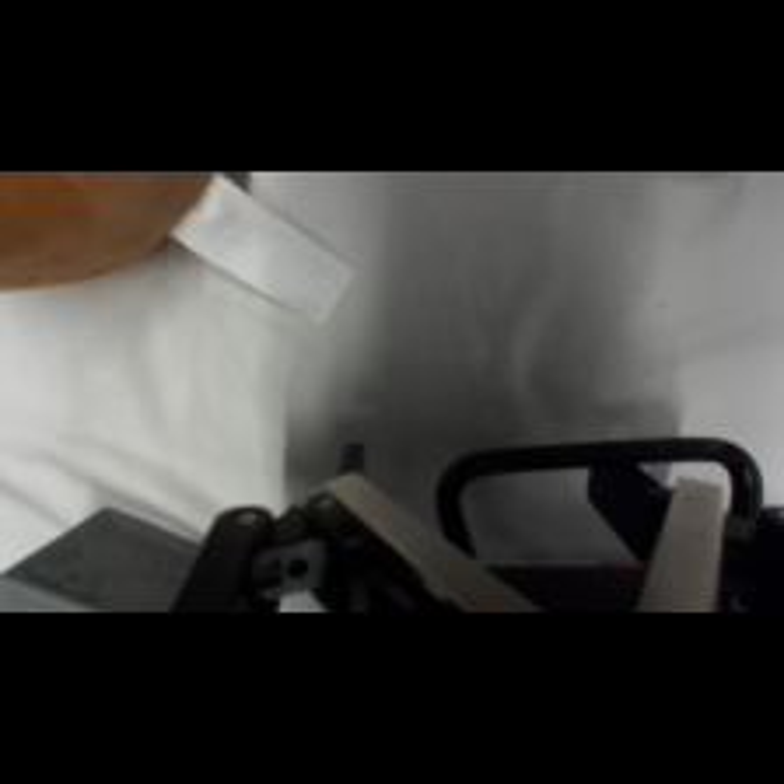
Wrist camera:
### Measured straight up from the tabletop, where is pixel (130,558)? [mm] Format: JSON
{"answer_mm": 21}

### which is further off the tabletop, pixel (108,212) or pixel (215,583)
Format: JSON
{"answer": "pixel (215,583)"}

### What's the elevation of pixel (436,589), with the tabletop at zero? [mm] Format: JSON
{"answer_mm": 99}

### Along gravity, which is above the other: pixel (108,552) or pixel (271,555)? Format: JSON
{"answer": "pixel (271,555)"}

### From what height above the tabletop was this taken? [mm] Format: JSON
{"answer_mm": 172}

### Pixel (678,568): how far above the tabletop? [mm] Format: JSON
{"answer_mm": 98}

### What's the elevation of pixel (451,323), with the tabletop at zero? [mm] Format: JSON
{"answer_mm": 0}

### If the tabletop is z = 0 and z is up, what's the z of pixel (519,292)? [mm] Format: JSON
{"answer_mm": 0}

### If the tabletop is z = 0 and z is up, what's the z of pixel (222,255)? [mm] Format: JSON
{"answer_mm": 17}

